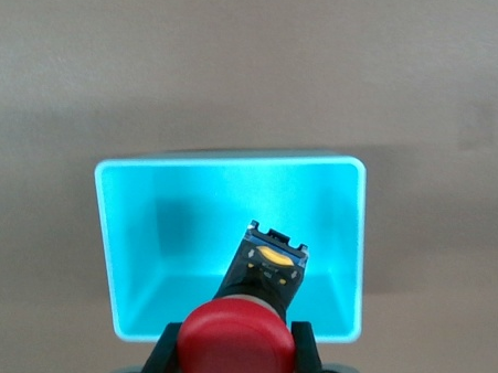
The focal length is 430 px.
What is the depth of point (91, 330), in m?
0.33
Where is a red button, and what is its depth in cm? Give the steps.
Location: (234, 344)
Edges: (178, 352), (294, 352)
Apparent size = 294 - 178 = 116 px
True size ≈ 3.7 cm
Depth = focal length × true size / apparent size = 430 × 3.7 / 116 = 13.7 cm
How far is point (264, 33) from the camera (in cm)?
27.4
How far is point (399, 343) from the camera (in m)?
0.32
